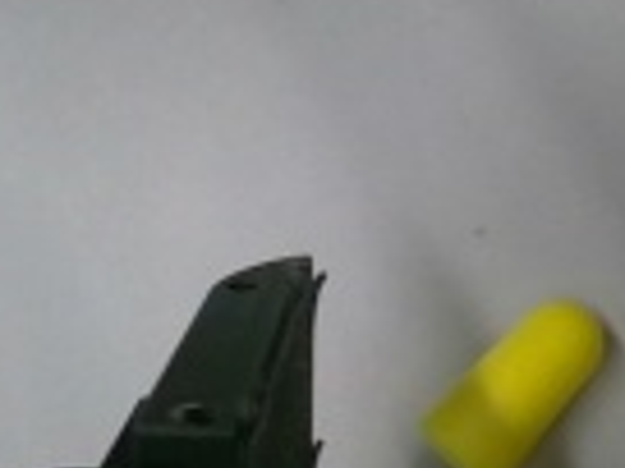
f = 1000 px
Find a small yellow plug and give the pixel. Answer: (517,396)
